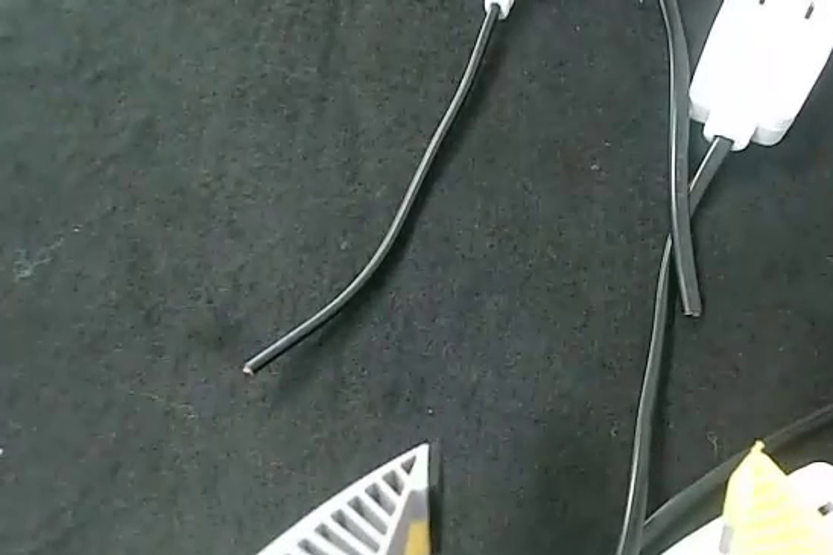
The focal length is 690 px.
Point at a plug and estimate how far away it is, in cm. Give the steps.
Position in the image: (768, 46)
Edge pixels: (709, 38), (814, 85)
Size in the image = sqrt((814 - 709)^2 + (85 - 38)^2) = 115 px
Real size ≈ 3.0 cm
Distance from the camera = focal length * real size / size in the image = 690 * 3.0 / 115 = 18.0 cm
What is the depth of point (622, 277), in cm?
18.0
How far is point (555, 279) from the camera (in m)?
0.182
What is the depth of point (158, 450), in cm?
17.4
